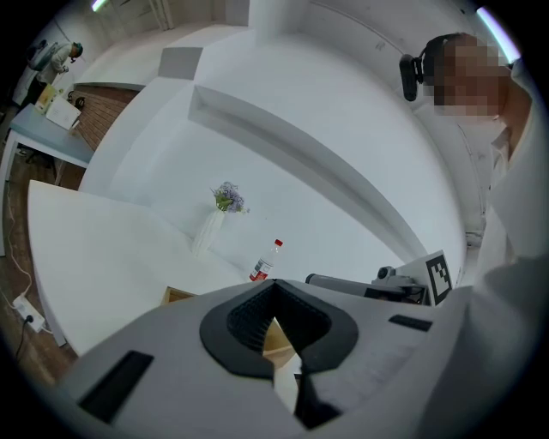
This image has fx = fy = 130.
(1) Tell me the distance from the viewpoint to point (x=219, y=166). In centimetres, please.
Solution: 62.5 centimetres.
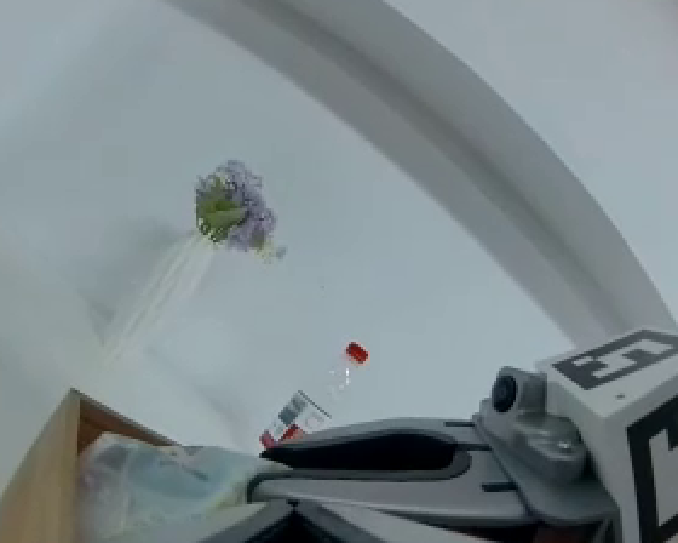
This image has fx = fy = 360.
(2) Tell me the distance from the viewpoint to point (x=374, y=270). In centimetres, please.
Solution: 67.9 centimetres.
